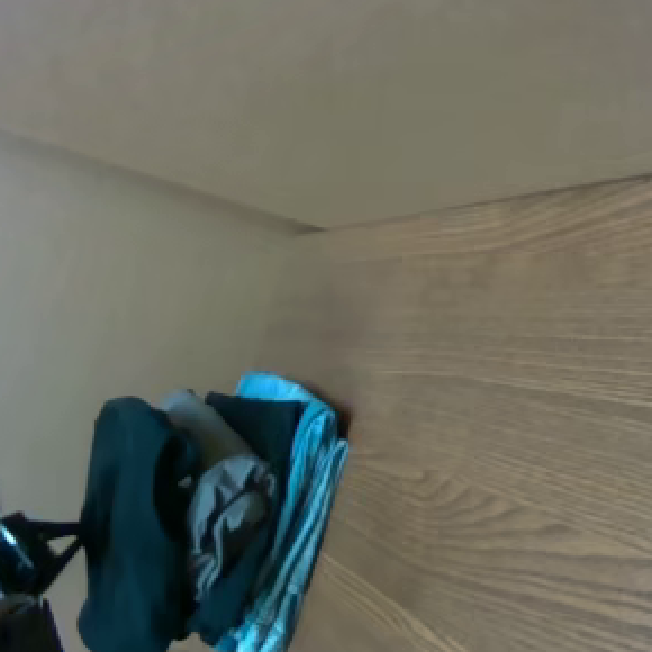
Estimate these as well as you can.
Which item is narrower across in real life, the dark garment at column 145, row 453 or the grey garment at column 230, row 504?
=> The grey garment
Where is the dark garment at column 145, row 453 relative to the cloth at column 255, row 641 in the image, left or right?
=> Left
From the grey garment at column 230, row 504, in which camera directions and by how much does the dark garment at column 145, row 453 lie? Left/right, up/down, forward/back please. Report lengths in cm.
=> 7.9 centimetres left, then 5.5 centimetres up, then 2.2 centimetres back
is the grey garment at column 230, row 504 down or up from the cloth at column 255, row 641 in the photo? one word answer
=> Up
